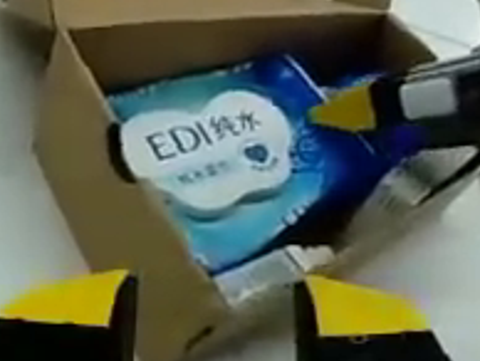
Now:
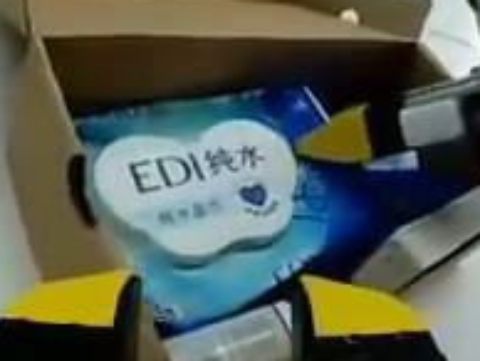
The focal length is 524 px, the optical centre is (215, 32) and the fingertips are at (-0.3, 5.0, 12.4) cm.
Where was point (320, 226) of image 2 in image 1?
[316, 176]
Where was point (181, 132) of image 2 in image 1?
[189, 104]
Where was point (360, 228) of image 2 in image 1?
[351, 175]
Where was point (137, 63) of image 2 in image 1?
[149, 47]
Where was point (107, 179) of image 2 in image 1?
[130, 149]
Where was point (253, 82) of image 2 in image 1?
[244, 57]
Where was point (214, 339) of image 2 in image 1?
[238, 282]
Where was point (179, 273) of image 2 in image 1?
[199, 225]
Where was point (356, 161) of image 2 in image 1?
[360, 130]
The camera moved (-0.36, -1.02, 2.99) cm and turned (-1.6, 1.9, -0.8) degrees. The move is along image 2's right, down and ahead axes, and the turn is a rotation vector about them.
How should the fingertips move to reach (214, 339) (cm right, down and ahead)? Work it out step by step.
Match in image 1: (238, 282)
Lens distortion: too large to triangulate
Depth ≈ 19.0 cm
Right of the camera ≈ -0.1 cm
Down from the camera ≈ 12.7 cm
From the fingertips = (right, down, depth) - fingertips = (-0.1, 12.7, 19.0) - (-0.3, 5.0, 12.4) = (0.2, 7.7, 6.6) cm
Would the fingertips close on that exact spot? no
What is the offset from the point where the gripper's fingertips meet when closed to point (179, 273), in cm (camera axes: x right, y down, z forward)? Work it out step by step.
Match in image 1: (199, 225)
Lens distortion: too large to triangulate
Depth ≈ 21.3 cm
Right of the camera ≈ -1.6 cm
Down from the camera ≈ 10.6 cm
From the fingertips = (right, down, depth) - fingertips = (-1.6, 10.6, 21.3) - (-0.3, 5.0, 12.4) = (-1.3, 5.6, 8.9) cm
Would the fingertips close on that exact spot? no
